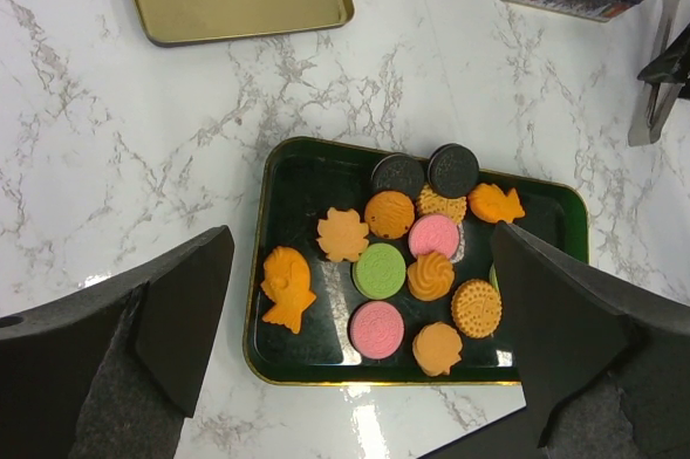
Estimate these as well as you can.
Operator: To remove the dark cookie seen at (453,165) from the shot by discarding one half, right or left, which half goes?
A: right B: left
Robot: A
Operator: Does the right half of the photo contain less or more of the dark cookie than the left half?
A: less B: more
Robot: B
